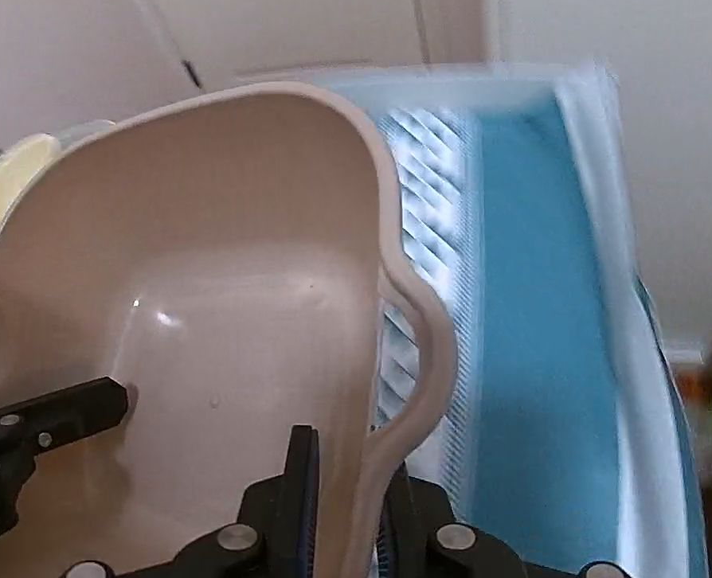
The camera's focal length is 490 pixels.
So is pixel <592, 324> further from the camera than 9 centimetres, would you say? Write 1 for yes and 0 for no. 1
